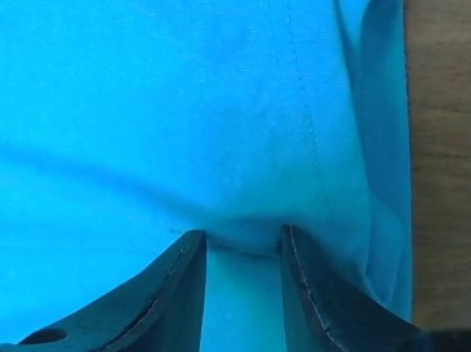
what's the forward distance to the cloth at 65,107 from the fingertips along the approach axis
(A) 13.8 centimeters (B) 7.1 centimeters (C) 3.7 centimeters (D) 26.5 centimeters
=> (C)
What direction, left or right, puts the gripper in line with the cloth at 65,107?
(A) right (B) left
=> (B)
